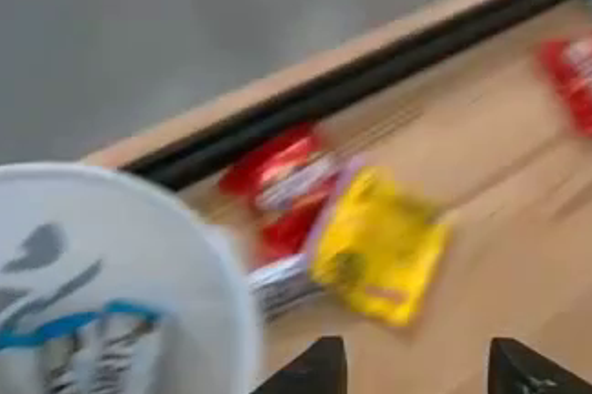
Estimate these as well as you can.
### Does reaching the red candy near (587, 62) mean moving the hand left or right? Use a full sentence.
Compared with the jaws, the red candy near (587, 62) is off to the right.

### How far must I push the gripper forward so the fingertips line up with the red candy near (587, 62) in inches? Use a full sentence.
The approach-axis offset between the TCP and the red candy near (587, 62) is 14.4 inches.

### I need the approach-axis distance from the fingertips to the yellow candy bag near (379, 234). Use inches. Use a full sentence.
Along where the gripper points, the separation between its tips and the yellow candy bag near (379, 234) is 9.2 inches.

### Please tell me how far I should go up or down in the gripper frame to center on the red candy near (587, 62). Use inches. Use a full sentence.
For the arm to point straight at the red candy near (587, 62), its up/down shift in the gripper's own frame is 1.9 inches up.

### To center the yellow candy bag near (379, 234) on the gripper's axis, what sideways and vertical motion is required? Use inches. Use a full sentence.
To line the gripper up with the yellow candy bag near (379, 234) in its own frame, it should move 0.2 inches left and 1.8 inches down.

